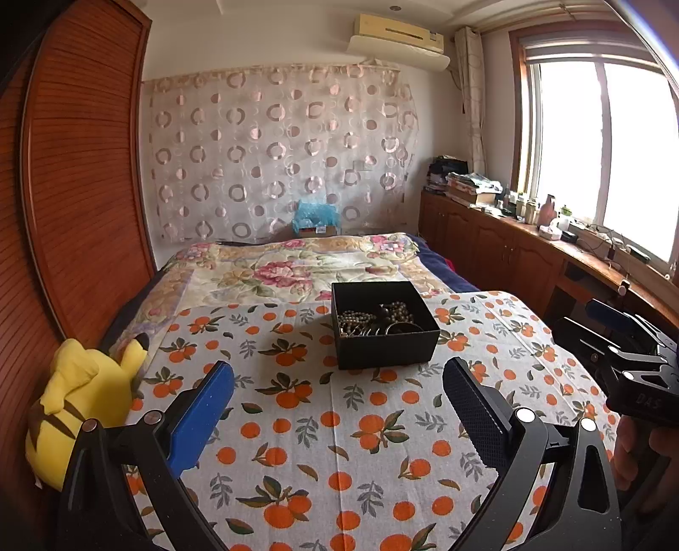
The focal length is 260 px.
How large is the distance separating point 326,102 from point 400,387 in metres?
2.122

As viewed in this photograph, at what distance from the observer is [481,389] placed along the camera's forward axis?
7.9 cm

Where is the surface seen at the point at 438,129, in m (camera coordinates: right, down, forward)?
(0.913, -1.460, 1.948)

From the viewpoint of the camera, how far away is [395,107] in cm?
178.6

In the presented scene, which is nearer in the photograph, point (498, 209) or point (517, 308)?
point (517, 308)

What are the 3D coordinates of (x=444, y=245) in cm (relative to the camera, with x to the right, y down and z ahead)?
(87.0, -35.5, 201.6)

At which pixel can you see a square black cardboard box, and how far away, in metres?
(384, 324), 0.371 metres

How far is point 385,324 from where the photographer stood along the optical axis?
1.213ft

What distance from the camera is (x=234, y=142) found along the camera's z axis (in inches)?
66.20

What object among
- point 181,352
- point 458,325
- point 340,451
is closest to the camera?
point 340,451

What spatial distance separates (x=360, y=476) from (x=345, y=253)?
1.258 m

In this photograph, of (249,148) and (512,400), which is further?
(249,148)

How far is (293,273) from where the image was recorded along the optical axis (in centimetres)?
119.4

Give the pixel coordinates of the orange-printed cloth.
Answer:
(322, 445)

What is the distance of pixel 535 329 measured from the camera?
1.267ft

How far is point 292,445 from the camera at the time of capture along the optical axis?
0.227 m

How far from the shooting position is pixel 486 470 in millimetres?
189

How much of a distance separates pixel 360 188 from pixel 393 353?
200.8cm

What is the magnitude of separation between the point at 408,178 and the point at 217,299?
6.262ft
